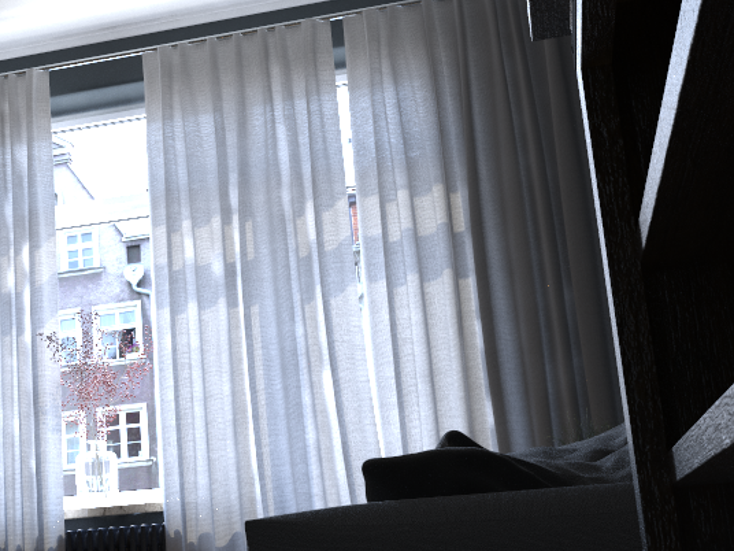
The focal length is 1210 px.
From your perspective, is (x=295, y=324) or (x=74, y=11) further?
(x=74, y=11)

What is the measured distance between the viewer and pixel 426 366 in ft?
15.7

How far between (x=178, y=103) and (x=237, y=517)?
5.83 feet

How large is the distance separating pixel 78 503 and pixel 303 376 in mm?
1149

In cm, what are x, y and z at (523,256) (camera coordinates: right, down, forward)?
(60, -7, 476)

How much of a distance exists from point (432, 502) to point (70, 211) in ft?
14.3

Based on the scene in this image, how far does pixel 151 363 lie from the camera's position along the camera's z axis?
5.36 meters

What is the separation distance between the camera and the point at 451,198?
4.85 m

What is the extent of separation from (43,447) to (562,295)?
7.13 feet

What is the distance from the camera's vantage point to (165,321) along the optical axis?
497cm

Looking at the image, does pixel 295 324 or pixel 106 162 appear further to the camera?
pixel 106 162

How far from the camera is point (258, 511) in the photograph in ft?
15.5

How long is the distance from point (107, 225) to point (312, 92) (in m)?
1.21

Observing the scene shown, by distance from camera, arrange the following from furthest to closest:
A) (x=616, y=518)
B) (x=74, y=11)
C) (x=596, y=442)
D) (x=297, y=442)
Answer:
(x=74, y=11) → (x=297, y=442) → (x=596, y=442) → (x=616, y=518)

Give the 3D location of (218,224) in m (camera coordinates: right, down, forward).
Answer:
(-0.62, -0.21, 5.04)

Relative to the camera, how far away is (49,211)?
519 centimetres

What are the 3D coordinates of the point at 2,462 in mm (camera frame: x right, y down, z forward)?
(-1531, 787, 4972)

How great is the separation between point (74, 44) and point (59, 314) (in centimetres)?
125

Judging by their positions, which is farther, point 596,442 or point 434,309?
point 434,309

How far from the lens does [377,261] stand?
4883 millimetres

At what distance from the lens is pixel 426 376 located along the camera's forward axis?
4.76 m

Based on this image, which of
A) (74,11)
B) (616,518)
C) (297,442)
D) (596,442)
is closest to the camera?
(616,518)

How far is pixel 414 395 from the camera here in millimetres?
4708
